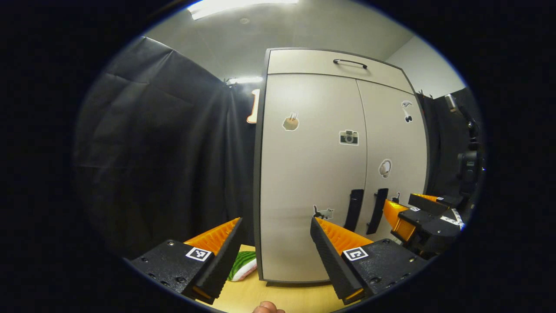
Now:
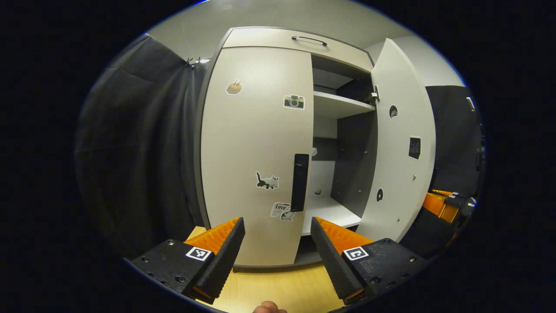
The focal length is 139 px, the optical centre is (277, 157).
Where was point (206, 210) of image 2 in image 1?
[260, 235]
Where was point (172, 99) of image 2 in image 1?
[215, 122]
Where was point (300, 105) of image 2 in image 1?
[355, 140]
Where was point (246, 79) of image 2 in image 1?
[301, 113]
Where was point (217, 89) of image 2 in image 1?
[273, 123]
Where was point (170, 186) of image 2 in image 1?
[213, 205]
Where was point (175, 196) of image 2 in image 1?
[217, 215]
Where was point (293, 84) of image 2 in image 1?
[346, 118]
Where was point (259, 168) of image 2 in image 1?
[317, 202]
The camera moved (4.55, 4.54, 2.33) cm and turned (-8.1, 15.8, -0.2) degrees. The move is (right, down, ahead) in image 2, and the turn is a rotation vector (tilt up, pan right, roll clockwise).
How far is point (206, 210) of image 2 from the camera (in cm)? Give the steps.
In image 1: (260, 235)
Lens distortion: too large to triangulate
Depth ≈ 29.3 cm
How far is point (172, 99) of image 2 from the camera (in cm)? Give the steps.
In image 1: (215, 122)
Lens distortion: too large to triangulate
Depth ≈ 61.8 cm
